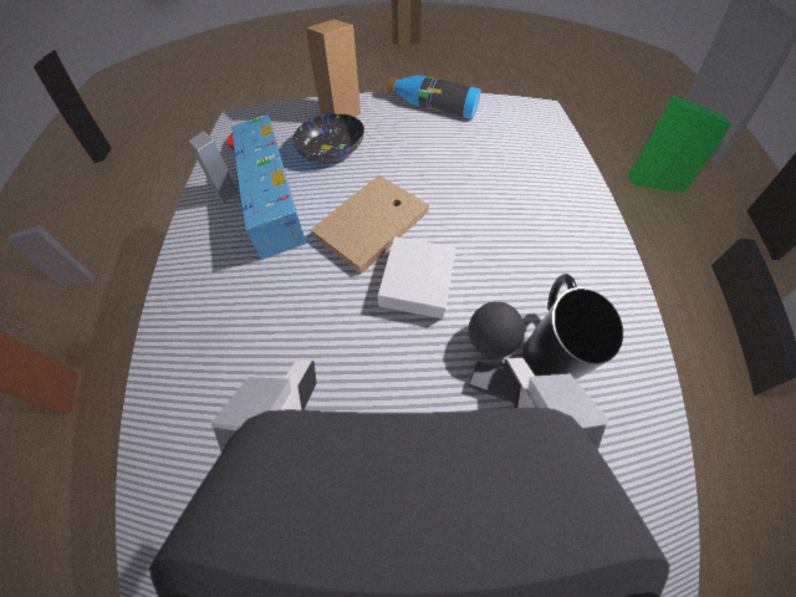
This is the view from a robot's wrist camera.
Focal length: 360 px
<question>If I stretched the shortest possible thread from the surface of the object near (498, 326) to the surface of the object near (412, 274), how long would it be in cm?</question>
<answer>2.7</answer>
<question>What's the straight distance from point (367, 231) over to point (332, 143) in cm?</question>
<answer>19.8</answer>
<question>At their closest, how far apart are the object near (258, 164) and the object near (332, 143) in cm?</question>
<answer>2.4</answer>
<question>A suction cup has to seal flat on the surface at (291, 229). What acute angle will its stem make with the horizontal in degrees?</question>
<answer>0</answer>
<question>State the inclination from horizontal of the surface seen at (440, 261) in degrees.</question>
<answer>0</answer>
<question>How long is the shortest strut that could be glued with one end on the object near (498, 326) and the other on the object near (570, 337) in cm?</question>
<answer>0.9</answer>
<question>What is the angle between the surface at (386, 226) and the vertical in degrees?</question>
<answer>90</answer>
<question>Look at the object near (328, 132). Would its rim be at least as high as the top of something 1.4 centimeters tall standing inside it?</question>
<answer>yes</answer>
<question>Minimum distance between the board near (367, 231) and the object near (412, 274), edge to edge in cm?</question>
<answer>0.6</answer>
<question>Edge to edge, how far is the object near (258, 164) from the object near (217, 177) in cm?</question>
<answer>1.6</answer>
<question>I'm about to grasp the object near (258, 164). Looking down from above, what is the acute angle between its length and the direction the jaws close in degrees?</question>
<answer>68</answer>
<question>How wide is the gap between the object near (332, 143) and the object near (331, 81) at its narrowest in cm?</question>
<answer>0.8</answer>
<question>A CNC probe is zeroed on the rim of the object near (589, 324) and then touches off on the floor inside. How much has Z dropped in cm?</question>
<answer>8.4</answer>
